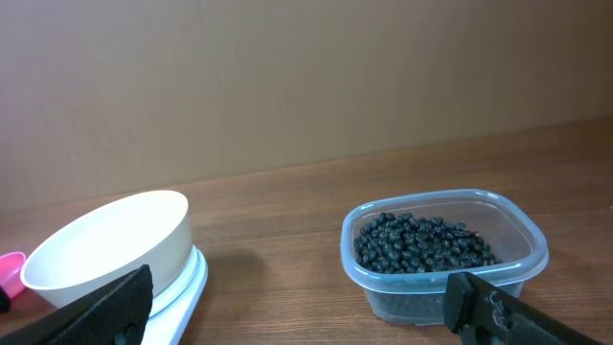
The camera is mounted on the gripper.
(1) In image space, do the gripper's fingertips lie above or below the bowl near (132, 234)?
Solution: Below.
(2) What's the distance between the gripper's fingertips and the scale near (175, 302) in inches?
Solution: 11.2 in.
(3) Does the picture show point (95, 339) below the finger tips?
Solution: Yes.
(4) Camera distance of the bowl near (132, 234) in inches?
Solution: 16.0 in.
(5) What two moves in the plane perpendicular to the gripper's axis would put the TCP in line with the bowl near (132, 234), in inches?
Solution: 8.9 in to the left, 6.8 in down.
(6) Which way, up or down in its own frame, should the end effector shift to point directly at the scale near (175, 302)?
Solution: Down.
